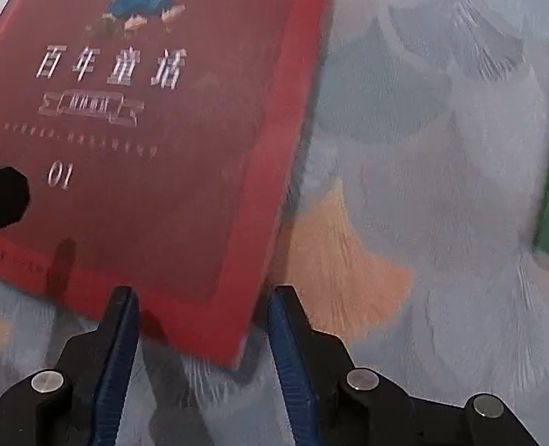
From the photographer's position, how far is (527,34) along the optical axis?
136 mm

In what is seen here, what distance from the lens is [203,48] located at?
0.148 metres

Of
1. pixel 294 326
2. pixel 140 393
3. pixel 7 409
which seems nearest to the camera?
pixel 7 409

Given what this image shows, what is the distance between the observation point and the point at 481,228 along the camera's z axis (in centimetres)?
12.4

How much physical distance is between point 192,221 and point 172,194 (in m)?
0.012

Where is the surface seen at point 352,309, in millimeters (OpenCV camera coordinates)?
(23, 26, 124)

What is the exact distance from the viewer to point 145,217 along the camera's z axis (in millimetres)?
136

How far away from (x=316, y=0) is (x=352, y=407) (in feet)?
0.459

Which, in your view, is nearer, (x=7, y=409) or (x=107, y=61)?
(x=7, y=409)

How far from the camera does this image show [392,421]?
7.3 centimetres

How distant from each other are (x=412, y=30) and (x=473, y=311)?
0.330 ft

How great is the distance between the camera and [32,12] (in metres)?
0.166

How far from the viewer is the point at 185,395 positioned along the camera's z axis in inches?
4.83

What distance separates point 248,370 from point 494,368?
0.076 meters

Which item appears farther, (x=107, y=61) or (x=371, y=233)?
(x=107, y=61)

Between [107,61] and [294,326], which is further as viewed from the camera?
[107,61]

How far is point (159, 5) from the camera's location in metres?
0.155

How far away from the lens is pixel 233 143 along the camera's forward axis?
0.138 metres

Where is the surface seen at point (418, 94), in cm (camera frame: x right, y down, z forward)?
(5.1, -4.2, 13.6)

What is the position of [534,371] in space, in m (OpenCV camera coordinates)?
(0.084, 0.048, 0.111)

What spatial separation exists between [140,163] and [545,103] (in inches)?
5.86

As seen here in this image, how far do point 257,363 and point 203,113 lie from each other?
84 millimetres

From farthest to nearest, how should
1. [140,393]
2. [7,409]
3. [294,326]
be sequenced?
[140,393] → [294,326] → [7,409]
